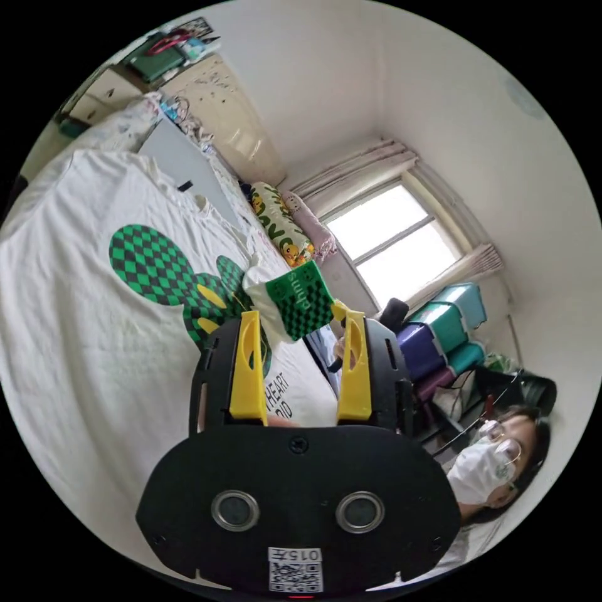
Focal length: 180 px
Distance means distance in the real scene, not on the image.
<question>Pixel 330,209 is how far from pixel 244,213? Round it.</question>
<answer>Approximately 7 feet.</answer>
<question>Order pixel 211,317 and pixel 244,213 by distance to the camera: which is closest?</question>
<answer>Pixel 211,317 is closer to the camera.</answer>
<question>Find the depth of pixel 330,209. Round it.</question>
<answer>About 10 feet from the camera.</answer>
<question>From the camera's point of view, which is nearer: pixel 273,217 or pixel 365,245?</question>
<answer>Going with pixel 273,217.</answer>
